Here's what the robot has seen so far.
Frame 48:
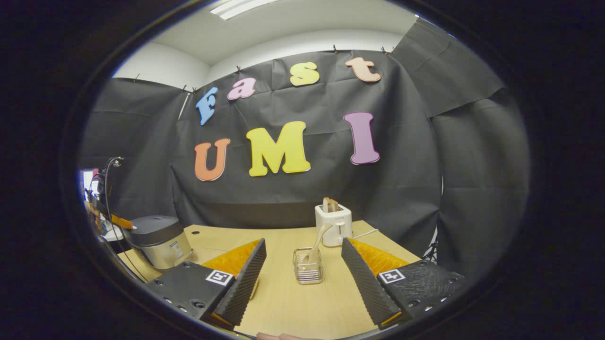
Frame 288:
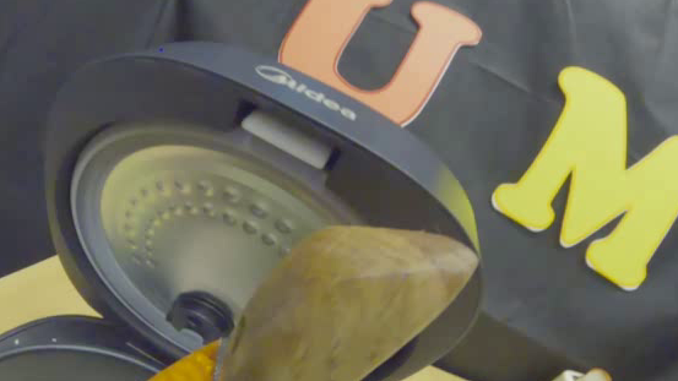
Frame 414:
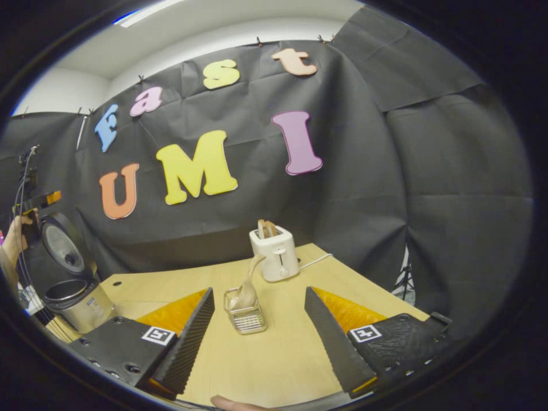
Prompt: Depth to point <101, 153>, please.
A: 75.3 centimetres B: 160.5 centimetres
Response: A: 75.3 centimetres

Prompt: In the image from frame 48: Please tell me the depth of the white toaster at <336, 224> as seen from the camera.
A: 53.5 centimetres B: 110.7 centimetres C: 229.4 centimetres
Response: A: 53.5 centimetres

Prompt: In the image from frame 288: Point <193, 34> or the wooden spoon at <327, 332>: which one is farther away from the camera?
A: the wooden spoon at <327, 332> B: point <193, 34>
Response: B: point <193, 34>

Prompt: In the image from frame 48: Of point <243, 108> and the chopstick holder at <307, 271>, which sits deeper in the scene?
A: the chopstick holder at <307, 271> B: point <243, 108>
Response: B: point <243, 108>

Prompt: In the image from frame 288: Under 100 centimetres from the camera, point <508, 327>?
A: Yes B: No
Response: A: Yes

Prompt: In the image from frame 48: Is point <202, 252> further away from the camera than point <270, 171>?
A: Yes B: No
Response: B: No

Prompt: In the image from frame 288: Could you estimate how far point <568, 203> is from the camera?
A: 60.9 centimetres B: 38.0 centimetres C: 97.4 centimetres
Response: A: 60.9 centimetres

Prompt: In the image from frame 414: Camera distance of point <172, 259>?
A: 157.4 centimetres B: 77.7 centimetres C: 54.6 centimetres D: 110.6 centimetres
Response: B: 77.7 centimetres

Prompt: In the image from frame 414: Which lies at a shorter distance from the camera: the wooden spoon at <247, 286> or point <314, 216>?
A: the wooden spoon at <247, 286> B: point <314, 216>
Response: A: the wooden spoon at <247, 286>

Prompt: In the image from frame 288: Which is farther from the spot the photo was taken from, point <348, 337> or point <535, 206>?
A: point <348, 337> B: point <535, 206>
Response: B: point <535, 206>

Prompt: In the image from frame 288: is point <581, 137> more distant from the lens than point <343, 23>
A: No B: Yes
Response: A: No

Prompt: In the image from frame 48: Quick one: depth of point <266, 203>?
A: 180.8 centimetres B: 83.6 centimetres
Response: B: 83.6 centimetres

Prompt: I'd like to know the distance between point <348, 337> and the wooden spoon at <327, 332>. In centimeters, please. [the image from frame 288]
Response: 0.4 centimetres

